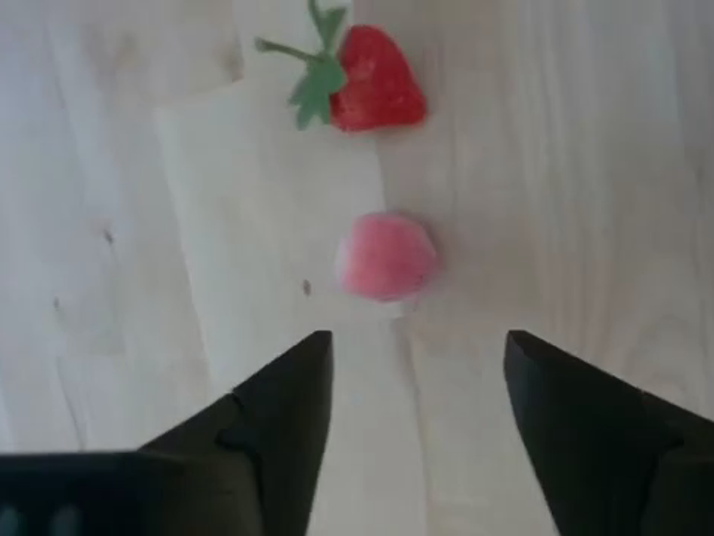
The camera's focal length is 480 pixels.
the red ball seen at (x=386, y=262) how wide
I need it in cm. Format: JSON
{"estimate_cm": 3.4}
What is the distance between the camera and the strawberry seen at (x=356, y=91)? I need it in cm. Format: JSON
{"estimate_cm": 14.3}
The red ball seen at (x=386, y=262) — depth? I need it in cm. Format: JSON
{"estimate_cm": 15.2}
